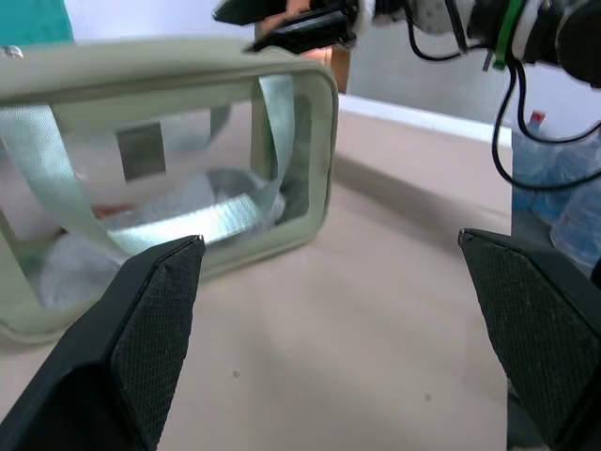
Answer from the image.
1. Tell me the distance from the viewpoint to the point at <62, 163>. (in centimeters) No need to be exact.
18
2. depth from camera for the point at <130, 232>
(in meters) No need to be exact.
0.23
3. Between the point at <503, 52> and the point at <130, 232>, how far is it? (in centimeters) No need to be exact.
31
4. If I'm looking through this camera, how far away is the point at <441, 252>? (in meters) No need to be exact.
0.33
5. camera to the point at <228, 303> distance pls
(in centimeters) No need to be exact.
27
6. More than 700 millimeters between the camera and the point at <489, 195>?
no
